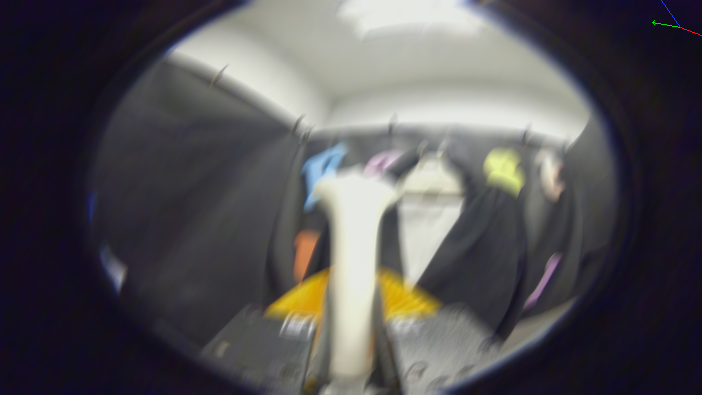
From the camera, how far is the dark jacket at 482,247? Around 22.3 centimetres
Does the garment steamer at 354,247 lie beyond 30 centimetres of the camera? No
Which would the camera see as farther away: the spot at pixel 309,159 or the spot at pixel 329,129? The spot at pixel 329,129
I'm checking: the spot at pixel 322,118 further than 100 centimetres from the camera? Yes
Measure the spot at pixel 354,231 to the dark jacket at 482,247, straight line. Around 23.6 centimetres
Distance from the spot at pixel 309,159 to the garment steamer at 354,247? Around 104.8 centimetres
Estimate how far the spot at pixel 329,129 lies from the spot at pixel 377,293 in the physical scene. Around 191.3 centimetres
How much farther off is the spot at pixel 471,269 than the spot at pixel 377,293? Around 11.2 centimetres
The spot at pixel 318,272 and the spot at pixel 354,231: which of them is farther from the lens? The spot at pixel 318,272
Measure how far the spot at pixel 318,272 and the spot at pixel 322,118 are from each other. Around 207.8 centimetres
